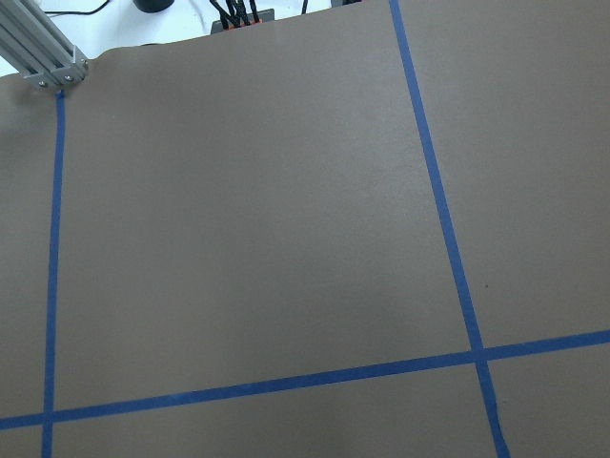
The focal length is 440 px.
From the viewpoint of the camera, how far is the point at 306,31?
50.4cm

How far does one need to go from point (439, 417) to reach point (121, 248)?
1.117ft

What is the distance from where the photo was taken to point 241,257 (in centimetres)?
43.0

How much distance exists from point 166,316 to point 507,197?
342 millimetres

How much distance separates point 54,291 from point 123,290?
7.5cm

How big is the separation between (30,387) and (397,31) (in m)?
0.525

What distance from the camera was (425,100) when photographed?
0.455m

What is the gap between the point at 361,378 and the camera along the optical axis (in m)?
0.381

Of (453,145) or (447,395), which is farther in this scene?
(453,145)

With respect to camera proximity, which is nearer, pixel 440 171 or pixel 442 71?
pixel 440 171

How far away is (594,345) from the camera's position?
36.4 cm

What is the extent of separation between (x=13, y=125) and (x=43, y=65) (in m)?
0.083

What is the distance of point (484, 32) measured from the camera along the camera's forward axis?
1.544 ft

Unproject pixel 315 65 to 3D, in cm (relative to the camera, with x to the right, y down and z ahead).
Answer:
(1.2, -18.0, 48.8)

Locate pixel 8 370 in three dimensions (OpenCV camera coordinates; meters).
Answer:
(-0.290, 0.140, 0.427)

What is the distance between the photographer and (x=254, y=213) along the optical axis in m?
0.443

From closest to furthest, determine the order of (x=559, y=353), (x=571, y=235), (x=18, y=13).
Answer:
(x=559, y=353), (x=571, y=235), (x=18, y=13)

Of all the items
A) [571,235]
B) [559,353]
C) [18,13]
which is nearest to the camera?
[559,353]

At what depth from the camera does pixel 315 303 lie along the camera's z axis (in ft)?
1.333

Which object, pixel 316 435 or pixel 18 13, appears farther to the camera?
pixel 18 13

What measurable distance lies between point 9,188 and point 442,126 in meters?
0.478

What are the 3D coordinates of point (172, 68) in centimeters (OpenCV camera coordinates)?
(-15.5, -18.6, 51.4)

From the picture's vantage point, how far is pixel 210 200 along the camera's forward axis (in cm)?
45.4
